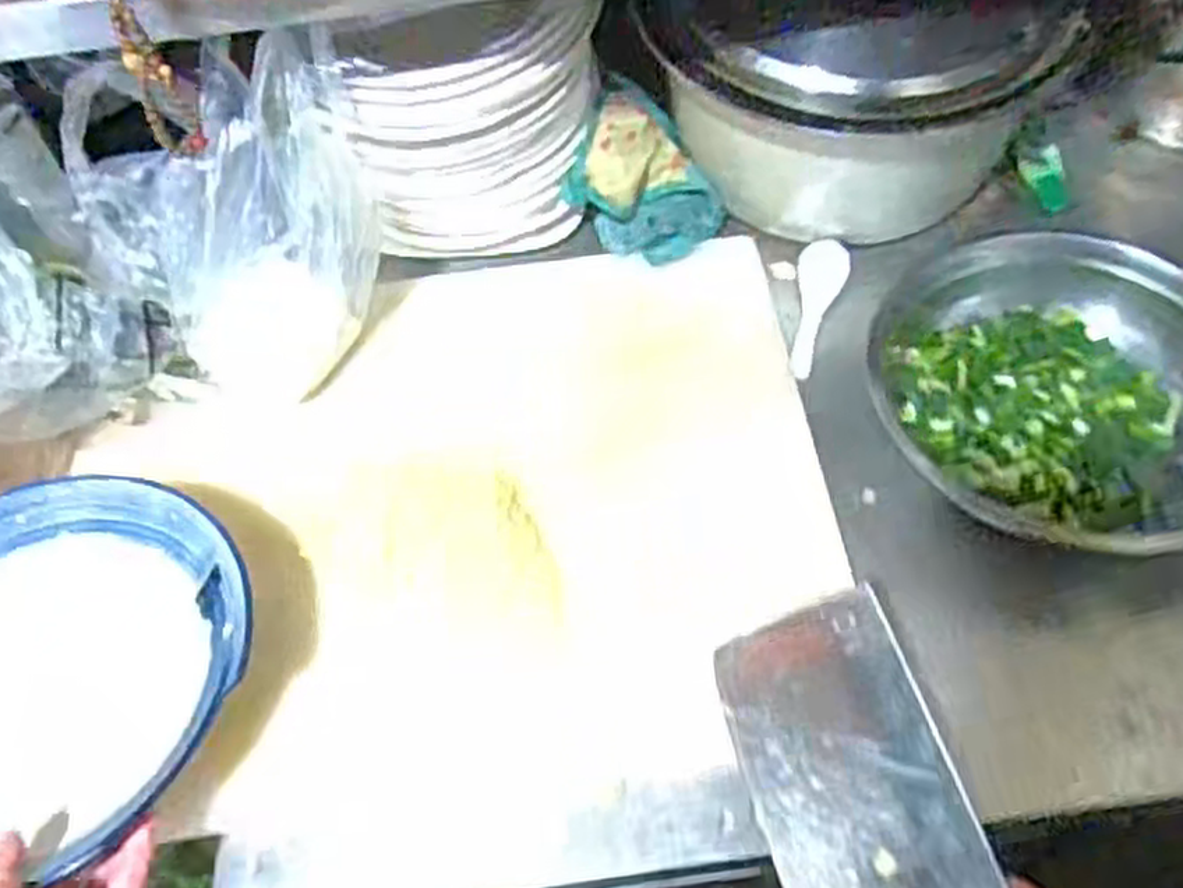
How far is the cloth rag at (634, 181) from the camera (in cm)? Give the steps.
Edges: (601, 76), (724, 226)
True size ≈ 15.2 cm
Apparent size = √((724 - 601)² + (226 - 76)²) = 194 px
Focal length ≈ 1020 px
Distance from the camera = focal length · true size / apparent size = 1020 · 15.2 / 194 = 79.9 cm
